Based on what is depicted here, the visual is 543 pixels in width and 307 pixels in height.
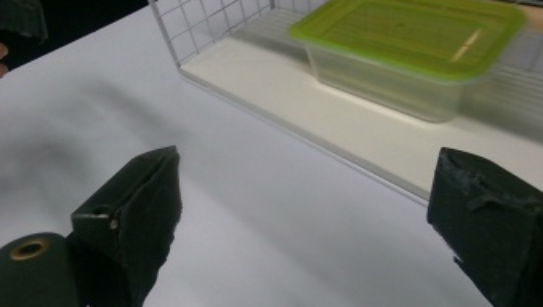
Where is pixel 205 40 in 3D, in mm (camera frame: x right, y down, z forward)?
(-83, -143, 440)

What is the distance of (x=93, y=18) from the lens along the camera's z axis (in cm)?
59.8

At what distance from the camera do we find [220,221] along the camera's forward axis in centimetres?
24.6

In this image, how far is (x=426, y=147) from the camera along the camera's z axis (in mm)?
245

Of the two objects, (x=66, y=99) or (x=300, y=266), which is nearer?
(x=300, y=266)

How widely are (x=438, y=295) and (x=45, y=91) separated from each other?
0.46 metres

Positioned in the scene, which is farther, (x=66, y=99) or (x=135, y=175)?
(x=66, y=99)

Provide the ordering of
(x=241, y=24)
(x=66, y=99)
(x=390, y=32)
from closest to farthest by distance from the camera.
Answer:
(x=390, y=32) < (x=66, y=99) < (x=241, y=24)

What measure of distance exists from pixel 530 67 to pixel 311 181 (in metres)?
0.20

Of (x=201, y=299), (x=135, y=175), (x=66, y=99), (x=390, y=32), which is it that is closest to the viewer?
(x=135, y=175)

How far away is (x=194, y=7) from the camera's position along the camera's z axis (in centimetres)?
52.7

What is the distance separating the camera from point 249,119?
1.051 ft

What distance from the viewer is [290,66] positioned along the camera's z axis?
13.58 inches

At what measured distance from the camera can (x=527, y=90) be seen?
0.27 m

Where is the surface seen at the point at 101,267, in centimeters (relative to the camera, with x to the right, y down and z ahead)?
(-3.2, 2.1, 6.4)

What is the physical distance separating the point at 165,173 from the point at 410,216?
18.7 cm

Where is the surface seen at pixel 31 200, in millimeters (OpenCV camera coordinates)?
(-203, 40, 291)

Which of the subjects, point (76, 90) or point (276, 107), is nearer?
point (276, 107)

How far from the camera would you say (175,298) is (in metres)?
0.21

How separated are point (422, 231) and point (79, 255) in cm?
20.2

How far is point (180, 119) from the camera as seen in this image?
337mm

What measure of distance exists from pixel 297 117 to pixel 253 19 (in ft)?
0.68

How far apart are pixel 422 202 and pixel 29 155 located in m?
0.35
